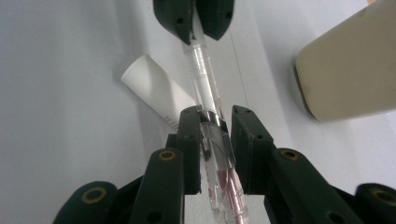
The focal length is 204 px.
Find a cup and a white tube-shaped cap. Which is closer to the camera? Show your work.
Cup: at (348, 70), depth ≈ 16.1 cm
White tube-shaped cap: at (155, 93), depth ≈ 12.4 cm
Compare the depths: 12.4 < 16.1
Answer: white tube-shaped cap
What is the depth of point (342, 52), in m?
0.16
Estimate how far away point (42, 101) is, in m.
0.12
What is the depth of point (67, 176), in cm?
11.3
